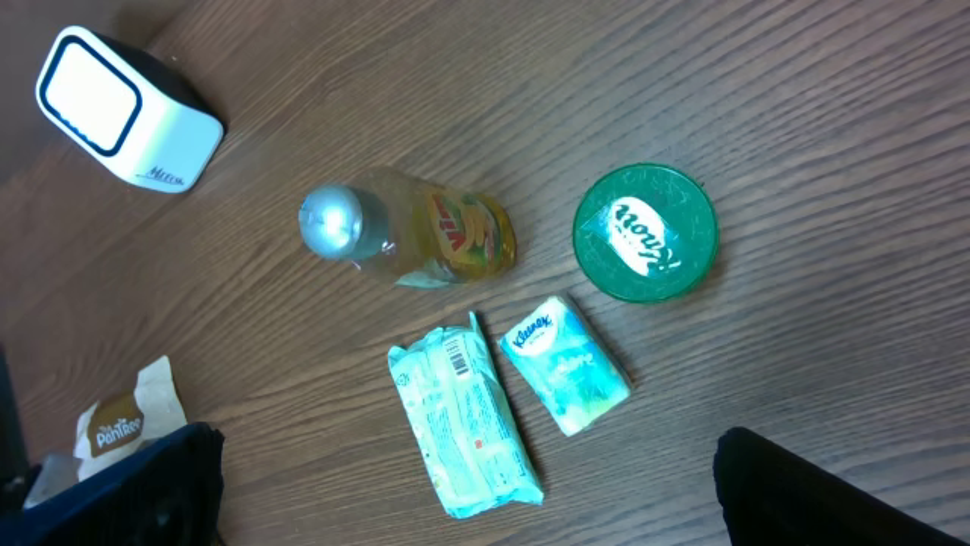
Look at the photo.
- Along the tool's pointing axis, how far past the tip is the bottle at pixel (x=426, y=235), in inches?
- 5.8 in in the pointing direction.
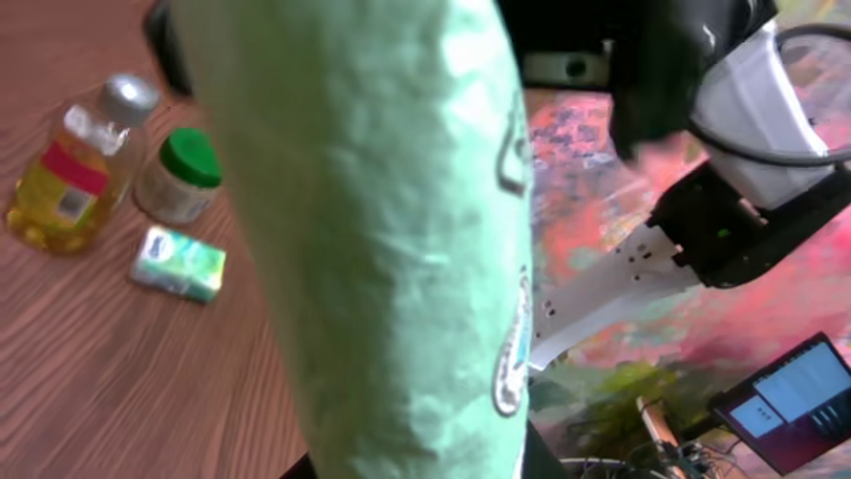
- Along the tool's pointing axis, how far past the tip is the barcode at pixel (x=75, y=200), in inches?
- 9.1 in in the pointing direction.
